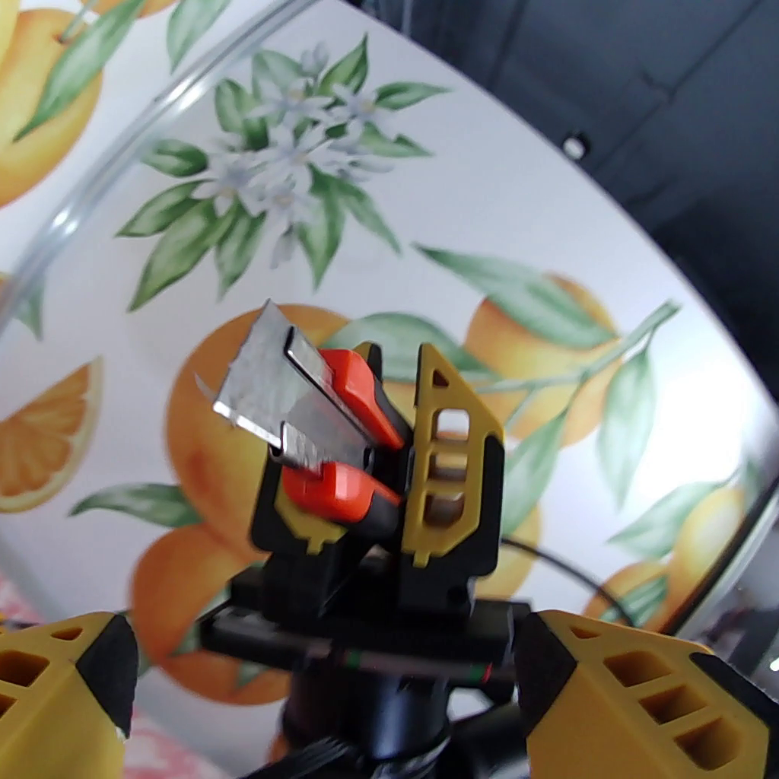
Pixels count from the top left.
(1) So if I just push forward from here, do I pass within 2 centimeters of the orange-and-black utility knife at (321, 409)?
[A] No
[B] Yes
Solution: A
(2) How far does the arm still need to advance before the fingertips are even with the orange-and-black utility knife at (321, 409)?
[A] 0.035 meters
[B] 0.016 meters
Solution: B
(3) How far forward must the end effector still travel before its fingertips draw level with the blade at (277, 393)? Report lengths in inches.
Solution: 0.2 inches.
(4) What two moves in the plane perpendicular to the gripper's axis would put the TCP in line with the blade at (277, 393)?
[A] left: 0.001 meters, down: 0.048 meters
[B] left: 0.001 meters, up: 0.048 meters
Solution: B
